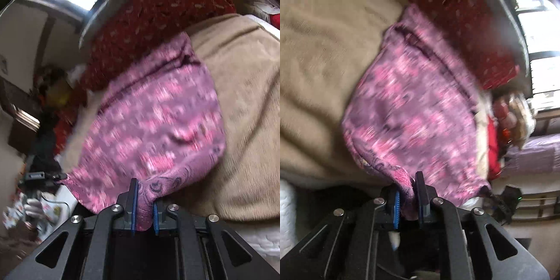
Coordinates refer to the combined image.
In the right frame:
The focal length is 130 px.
how far away is point <368, 93> from the camera in this shot
No need to be exact.
Answer: 15 centimeters.
Is point <332, 78> farther from the camera than the purple floral garment at <414, 120>?
Answer: No.
Compute the depth difference, point <505, 78> minus point <424, 84>. No need to be exact.
Answer: 37 centimeters.
Which of point <465, 118> and point <479, 57> is the camera farther from?
Answer: Point <479, 57>.
Roughly how far is the purple floral garment at <414, 120> from point <460, 212> in the actual scene? No need to be exact.
Answer: 16 centimeters.
How long would a straight line from point <465, 118> to point <479, 57> be? No need to be exact.
Answer: 41 centimeters.
